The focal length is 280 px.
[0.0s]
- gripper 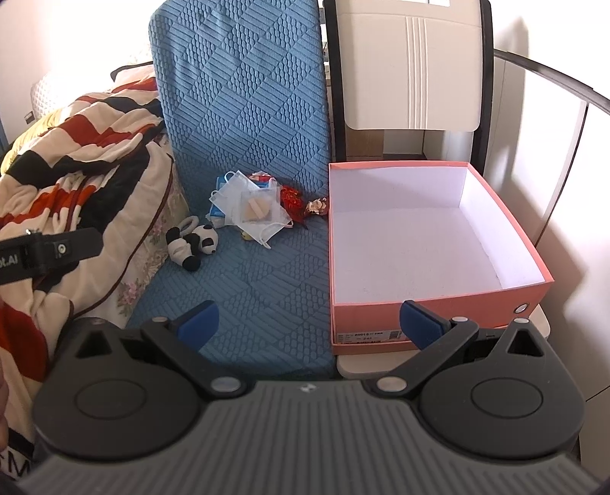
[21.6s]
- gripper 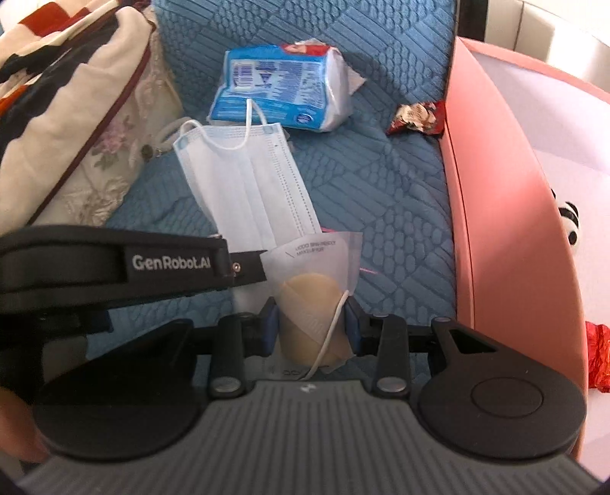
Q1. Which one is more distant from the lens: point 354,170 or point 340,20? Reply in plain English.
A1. Point 354,170 is more distant.

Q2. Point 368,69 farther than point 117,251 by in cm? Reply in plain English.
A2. 18.4 cm behind.

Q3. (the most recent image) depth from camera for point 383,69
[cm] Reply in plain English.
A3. That's 24.0 cm.

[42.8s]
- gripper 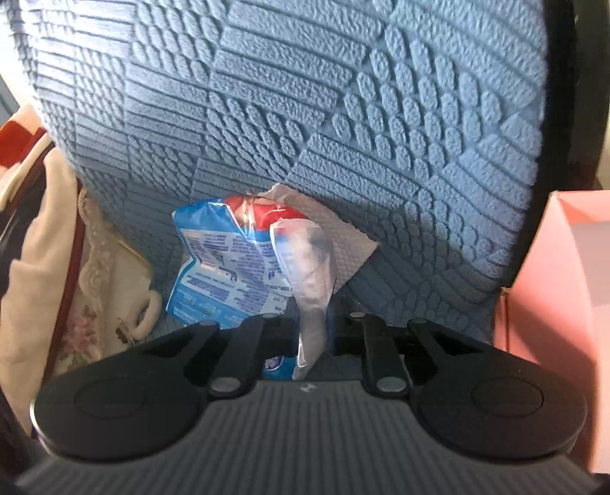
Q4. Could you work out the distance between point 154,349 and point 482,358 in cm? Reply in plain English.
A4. It comes to 9.0 cm.

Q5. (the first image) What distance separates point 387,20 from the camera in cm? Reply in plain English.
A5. Roughly 37.1 cm from the viewpoint.

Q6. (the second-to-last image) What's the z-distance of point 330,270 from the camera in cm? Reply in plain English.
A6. Close to 13.1 cm.

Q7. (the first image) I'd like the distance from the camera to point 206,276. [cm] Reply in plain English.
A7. That's 55.5 cm.

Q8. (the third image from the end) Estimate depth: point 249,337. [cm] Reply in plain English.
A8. It's about 44.1 cm away.

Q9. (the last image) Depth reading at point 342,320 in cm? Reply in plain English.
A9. Somewhere near 10.0 cm.

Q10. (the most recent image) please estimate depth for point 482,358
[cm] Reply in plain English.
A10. Roughly 6.0 cm.

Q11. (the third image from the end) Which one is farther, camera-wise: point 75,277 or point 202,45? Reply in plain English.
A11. That's point 202,45.

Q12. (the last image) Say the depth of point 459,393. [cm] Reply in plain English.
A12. Around 5.0 cm.

